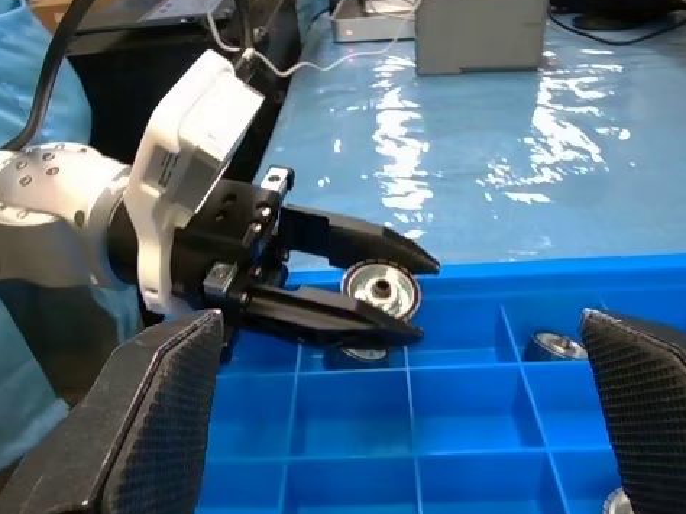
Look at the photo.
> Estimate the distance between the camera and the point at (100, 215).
241mm
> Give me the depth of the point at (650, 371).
82mm
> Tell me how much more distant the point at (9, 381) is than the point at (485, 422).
213mm
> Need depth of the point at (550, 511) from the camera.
226mm
